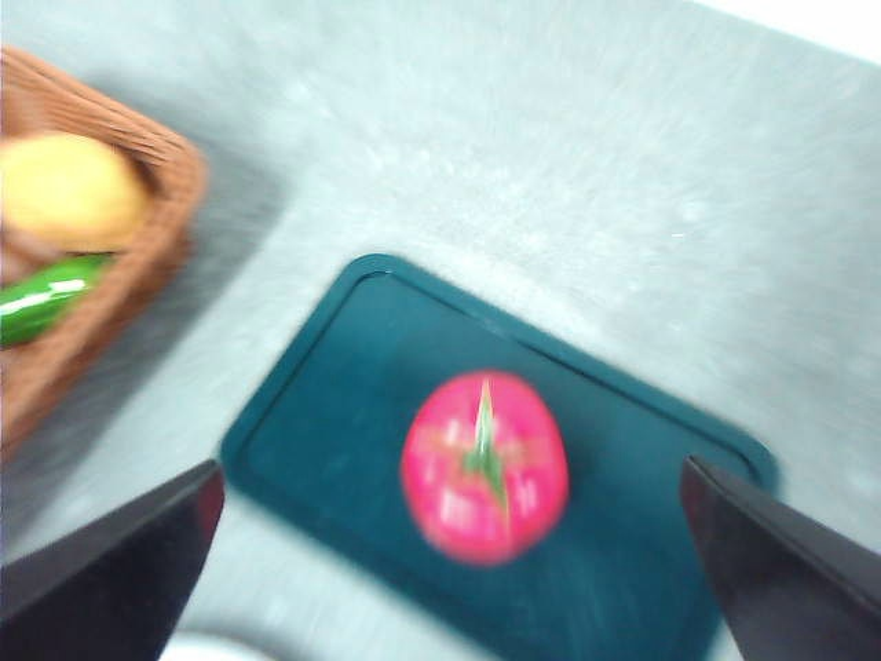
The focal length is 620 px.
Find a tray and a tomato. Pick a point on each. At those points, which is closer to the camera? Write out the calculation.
Tray: at (346, 415), depth ≈ 33.9 cm
Tomato: at (485, 467), depth ≈ 26.0 cm
Comparison: 26.0 < 33.9
Closer: tomato
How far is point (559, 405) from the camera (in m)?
0.335
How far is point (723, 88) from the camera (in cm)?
40.9
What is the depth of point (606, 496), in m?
0.316
